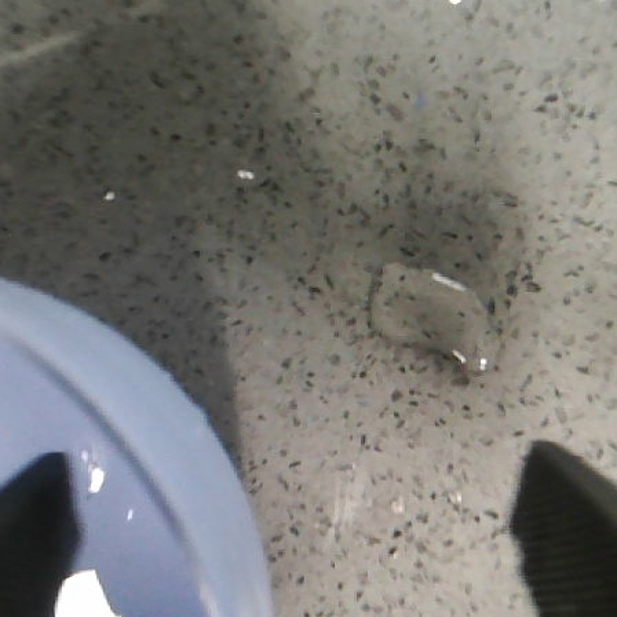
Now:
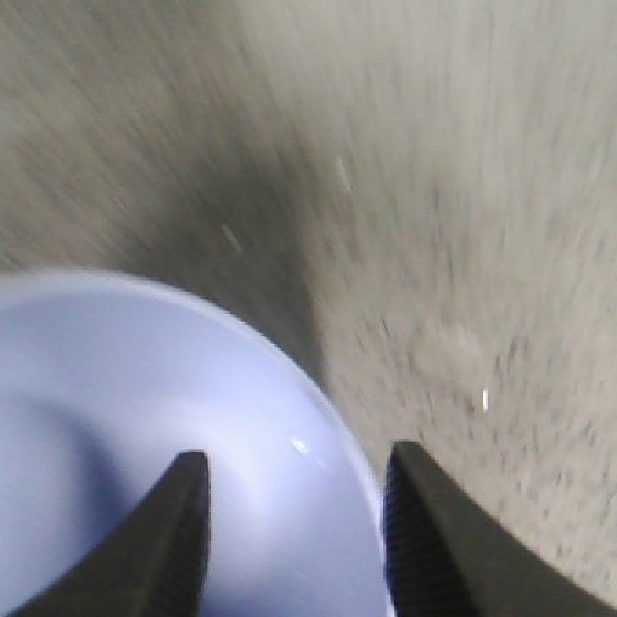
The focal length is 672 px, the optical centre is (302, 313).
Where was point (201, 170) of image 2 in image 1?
[43, 100]
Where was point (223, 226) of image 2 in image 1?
[88, 174]
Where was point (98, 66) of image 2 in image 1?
out of view
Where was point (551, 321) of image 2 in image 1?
[563, 234]
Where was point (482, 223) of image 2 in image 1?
[443, 106]
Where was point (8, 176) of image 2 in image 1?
out of view
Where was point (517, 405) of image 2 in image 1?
[527, 362]
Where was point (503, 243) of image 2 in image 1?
[478, 129]
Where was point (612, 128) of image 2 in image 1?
out of view
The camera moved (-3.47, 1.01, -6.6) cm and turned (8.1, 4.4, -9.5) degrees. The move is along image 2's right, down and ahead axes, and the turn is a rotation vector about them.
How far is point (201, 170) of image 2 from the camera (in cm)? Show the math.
In image 1: (43, 100)
Lens distortion: small
With the camera's turn undone = (43, 100) rotated by (-8.1, -4.4, 9.5) degrees = (25, 152)
Shift in x = 25 - 201 = -176 px
Pixels from centre = 25 - 302 = -277 px
Depth = (focal length · move right - pixels from centre · move ahead) / shift = (672 · (-3.47) - (-277) · (-6.6)) / (-176) = (-2331.84 - 1828.2) / (-176) = -4160.04 / (-176) = 23.6 cm
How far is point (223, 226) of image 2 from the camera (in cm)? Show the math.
In image 1: (88, 174)
Lens distortion: small
With the camera's turn undone = (88, 174) rotated by (-8.1, -4.4, 9.5) degrees = (54, 231)
Shift in x = 54 - 223 = -169 px
Pixels from centre = 54 - 302 = -248 px
Depth = (focal length · move right - pixels from centre · move ahead) / shift = (672 · (-3.47) - (-248) · (-6.6)) / (-169) = (-2331.84 - 1636.8) / (-169) = -3968.64 / (-169) = 23.5 cm
